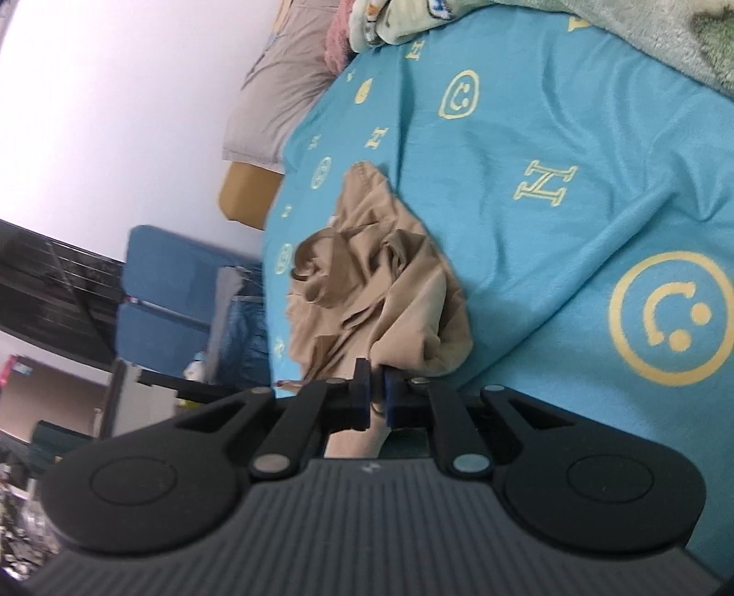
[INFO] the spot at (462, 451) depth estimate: 6cm.
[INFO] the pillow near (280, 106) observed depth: 87cm.
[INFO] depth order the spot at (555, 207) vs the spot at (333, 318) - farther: The spot at (333, 318).
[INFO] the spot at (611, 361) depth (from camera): 15cm.
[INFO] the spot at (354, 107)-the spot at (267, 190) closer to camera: The spot at (354, 107).
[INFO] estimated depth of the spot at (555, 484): 5cm.
